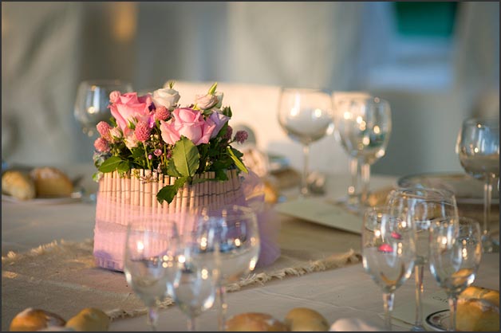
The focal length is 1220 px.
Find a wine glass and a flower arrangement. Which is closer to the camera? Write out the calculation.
Wine glass: at (481, 162), depth ≈ 178.4 cm
Flower arrangement: at (168, 138), depth ≈ 155.6 cm
Depths: 155.6 < 178.4
Closer: flower arrangement
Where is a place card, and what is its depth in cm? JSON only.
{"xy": [321, 213], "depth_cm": 193.2}
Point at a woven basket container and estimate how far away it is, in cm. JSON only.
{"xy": [146, 204], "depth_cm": 160.6}
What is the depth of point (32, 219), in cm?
193.1
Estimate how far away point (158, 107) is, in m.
1.581
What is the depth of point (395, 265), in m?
1.343
